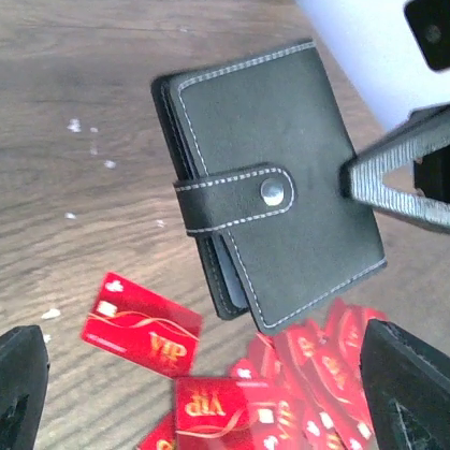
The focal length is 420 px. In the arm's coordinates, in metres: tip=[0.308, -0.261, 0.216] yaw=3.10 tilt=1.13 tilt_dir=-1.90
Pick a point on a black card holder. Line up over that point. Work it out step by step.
Black card holder: pixel (256, 133)
Spot straight below the gripper: (23, 434)
Gap right in the image ~ 0.029 m
Gap up in the image ~ 0.089 m
Image right, in the arm's axes = (cos(yaw), sin(yaw)) = (cos(3.10), sin(3.10)) = (-0.999, 0.042)
Image up, in the arm's axes = (-sin(yaw), cos(yaw)) = (-0.042, -0.999)
Move = gap right * image right + gap up * image up = 0.029 * (-0.999, 0.042) + 0.089 * (-0.042, -0.999) = (-0.033, -0.088) m
Goal = tip + move = (0.308, -0.261) + (-0.033, -0.088) = (0.275, -0.349) m
Length of the move = sqrt((-0.033)**2 + (-0.088)**2) = 0.094 m
Lined up to begin with (within 0.02 m)? 0.094 >= 0.02, so no
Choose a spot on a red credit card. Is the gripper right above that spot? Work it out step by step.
Red credit card: pixel (134, 323)
Spot straight below the gripper: (23, 434)
Gap right in the image ~ 0.060 m
Gap up in the image ~ 0.074 m
Image right, in the arm's axes = (cos(yaw), sin(yaw)) = (cos(3.10), sin(3.10)) = (-0.999, 0.042)
Image up, in the arm's axes = (-sin(yaw), cos(yaw)) = (-0.042, -0.999)
Move = gap right * image right + gap up * image up = 0.060 * (-0.999, 0.042) + 0.074 * (-0.042, -0.999) = (-0.063, -0.071) m
Goal = tip + move = (0.308, -0.261) + (-0.063, -0.071) = (0.245, -0.332) m
Length of the move = sqrt((-0.063)**2 + (-0.071)**2) = 0.095 m
Lined up (within 0.02 m)? 0.095 >= 0.02, so no
